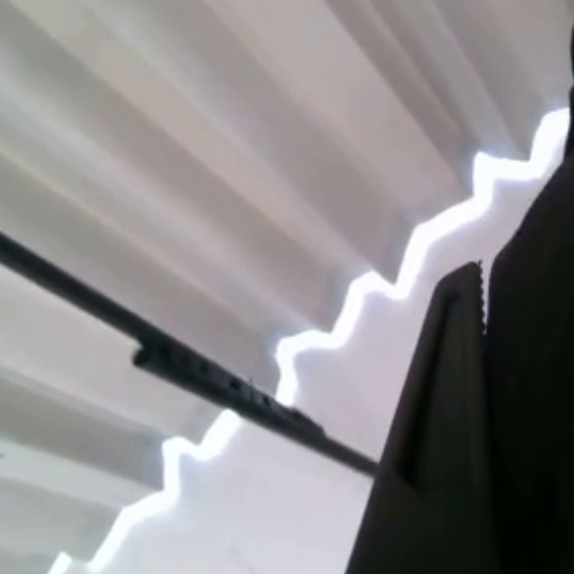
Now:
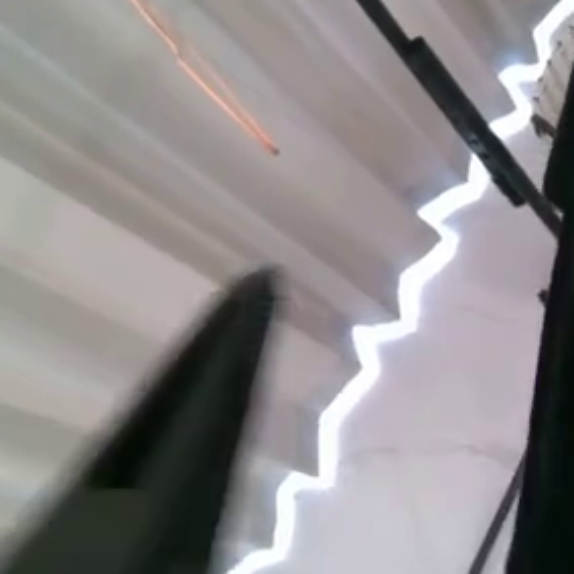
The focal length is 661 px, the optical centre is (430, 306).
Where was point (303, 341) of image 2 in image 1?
[425, 149]
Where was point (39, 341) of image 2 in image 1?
[183, 55]
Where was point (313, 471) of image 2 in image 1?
[392, 277]
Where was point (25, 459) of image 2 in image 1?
[141, 166]
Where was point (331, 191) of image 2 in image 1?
[508, 0]
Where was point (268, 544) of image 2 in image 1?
[330, 328]
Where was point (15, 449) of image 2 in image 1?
[135, 153]
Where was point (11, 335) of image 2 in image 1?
[159, 39]
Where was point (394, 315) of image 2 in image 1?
[522, 155]
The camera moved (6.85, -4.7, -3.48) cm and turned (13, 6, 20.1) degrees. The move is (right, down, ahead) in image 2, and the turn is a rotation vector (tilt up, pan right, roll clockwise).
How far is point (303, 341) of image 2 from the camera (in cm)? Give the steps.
In image 1: (425, 149)
Lens distortion: small
Without the rotation = (425, 149) rotated by (-13, -6, -20.1) degrees = (331, 321)
Disparity in x = 331 - 303 = 28 px
Pixels from centre = 331 - 430 = -99 px
Depth = (focal length · move right - pixels from centre · move ahead) / disparity = (661 · 6.85 - (-99) · (-3.48)) / 28 = (4527.85 - 344.52) / 28 = 4183.33 / 28 = 149.4 cm
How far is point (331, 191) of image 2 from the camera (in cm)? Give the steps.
In image 1: (508, 0)
Lens distortion: small
Without the rotation = (508, 0) rotated by (-13, -6, -20.1) degrees = (360, 169)
Disparity in x = 360 - 331 = 29 px
Pixels from centre = 360 - 430 = -70 px
Depth = (focal length · move right - pixels from centre · move ahead) / disparity = (661 · 6.85 - (-70) · (-3.48)) / 29 = (4527.85 - 243.6) / 29 = 4284.25 / 29 = 147.7 cm
